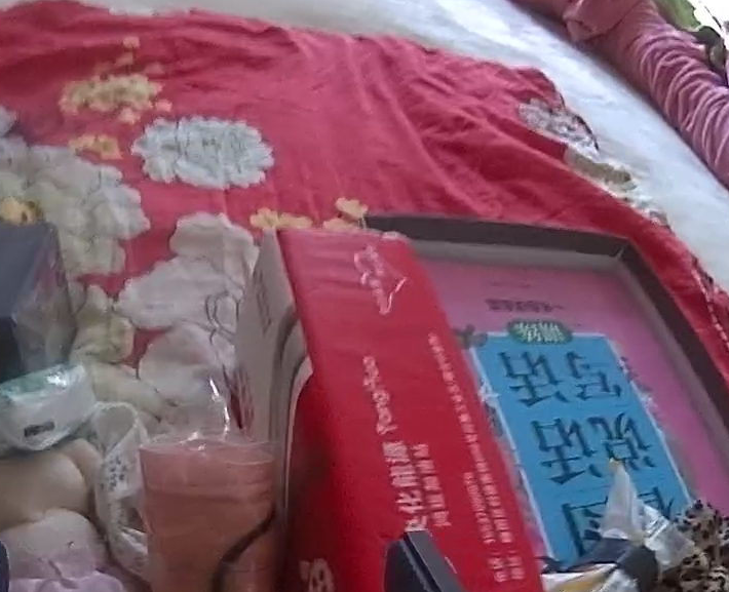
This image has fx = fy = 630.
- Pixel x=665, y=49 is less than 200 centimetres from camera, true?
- yes
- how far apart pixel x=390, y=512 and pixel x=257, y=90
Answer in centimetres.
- 46.9 centimetres
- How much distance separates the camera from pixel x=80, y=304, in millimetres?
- 324 millimetres
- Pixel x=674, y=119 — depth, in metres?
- 0.839 metres
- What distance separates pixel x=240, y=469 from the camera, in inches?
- 7.5 inches
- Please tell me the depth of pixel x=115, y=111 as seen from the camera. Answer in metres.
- 0.485 metres
